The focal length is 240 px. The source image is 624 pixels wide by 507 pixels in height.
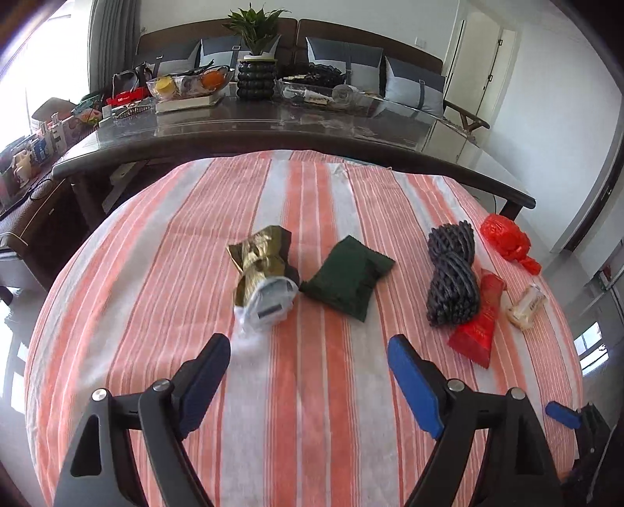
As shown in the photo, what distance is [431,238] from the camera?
222mm

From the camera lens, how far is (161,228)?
0.20 metres

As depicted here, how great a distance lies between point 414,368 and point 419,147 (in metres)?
0.48

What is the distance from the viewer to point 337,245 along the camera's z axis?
0.21 m

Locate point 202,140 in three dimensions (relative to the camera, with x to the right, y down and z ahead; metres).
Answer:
(-0.168, -0.208, 0.319)

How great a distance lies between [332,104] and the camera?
471 mm

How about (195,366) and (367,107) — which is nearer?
(195,366)

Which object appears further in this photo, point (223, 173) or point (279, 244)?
point (223, 173)

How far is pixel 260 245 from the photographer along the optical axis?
0.575ft

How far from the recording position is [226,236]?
0.679 ft

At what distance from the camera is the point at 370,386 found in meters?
0.14

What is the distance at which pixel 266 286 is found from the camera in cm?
13.7

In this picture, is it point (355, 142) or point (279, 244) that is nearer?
point (279, 244)

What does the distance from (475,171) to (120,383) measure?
66.3 centimetres

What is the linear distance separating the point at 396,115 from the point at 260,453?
0.86 meters

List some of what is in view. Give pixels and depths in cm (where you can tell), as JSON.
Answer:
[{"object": "red wrapper", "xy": [478, 326], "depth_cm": 15.7}, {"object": "black foam net", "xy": [452, 279]}]

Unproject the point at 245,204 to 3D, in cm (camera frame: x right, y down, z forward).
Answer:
(-6.5, -6.8, 23.9)

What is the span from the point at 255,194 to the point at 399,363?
0.23 metres
